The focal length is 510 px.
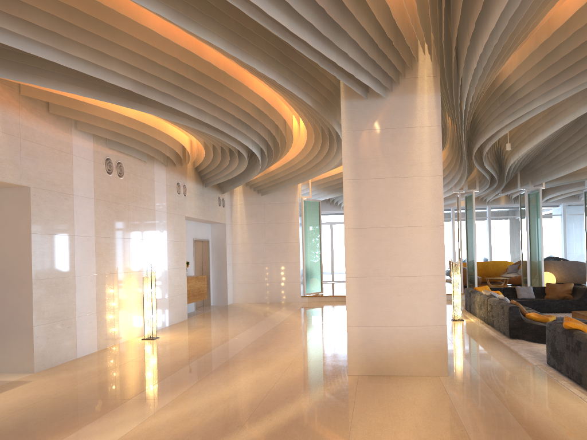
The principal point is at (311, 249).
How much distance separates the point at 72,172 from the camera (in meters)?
8.09

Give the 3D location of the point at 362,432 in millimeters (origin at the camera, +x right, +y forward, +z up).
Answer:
(448, 4427, -1594)

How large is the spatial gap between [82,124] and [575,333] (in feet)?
25.5

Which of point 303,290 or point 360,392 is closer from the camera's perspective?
point 360,392

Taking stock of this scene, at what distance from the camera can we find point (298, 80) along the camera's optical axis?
240 inches

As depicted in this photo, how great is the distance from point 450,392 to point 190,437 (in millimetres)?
2850

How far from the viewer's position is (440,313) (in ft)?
20.8

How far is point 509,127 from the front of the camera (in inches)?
327

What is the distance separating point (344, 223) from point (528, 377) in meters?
2.92

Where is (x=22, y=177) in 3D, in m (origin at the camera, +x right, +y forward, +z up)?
(-3.94, 6.93, 0.98)

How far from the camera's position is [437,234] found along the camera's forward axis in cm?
635

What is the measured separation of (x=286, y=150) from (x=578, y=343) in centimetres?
791

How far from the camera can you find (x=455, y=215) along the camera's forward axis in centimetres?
2313

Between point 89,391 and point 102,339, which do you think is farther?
point 102,339

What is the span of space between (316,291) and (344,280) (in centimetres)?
683

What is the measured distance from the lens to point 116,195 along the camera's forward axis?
9.45m

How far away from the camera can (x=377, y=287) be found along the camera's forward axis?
644cm

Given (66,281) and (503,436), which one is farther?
(66,281)

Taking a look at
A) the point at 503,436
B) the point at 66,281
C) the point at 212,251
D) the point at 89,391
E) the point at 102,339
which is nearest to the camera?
the point at 503,436

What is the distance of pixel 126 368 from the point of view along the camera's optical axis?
23.7 ft

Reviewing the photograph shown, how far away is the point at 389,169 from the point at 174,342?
17.5 feet

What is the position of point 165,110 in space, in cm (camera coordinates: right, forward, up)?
(-202, 703, 192)

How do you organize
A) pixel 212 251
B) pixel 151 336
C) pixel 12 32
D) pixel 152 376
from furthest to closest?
pixel 212 251, pixel 151 336, pixel 152 376, pixel 12 32
